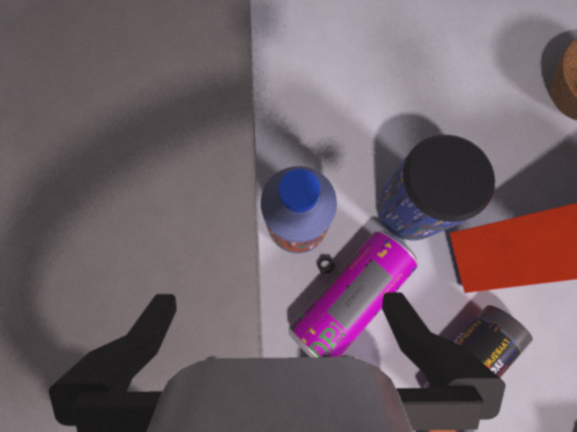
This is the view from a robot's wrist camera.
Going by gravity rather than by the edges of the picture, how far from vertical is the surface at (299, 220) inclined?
35°.
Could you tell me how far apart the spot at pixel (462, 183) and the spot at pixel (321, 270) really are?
6.3 inches.
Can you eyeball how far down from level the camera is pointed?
78°.
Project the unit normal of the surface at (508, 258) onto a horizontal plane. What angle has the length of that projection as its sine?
45°.
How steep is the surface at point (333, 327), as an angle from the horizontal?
3°.
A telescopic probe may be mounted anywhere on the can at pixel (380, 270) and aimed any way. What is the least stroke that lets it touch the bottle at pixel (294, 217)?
1.3 inches.
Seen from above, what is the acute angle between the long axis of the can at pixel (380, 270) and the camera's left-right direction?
47°.
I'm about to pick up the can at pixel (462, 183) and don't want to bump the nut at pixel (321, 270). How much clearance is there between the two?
2.6 inches.
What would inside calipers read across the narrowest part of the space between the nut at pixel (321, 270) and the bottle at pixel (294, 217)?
0.5 inches.
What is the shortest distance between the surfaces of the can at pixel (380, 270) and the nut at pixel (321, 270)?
0.4 inches.
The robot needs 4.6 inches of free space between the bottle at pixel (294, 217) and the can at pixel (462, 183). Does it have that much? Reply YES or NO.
NO.
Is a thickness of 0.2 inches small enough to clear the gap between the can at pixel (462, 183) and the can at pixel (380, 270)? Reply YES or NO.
YES.
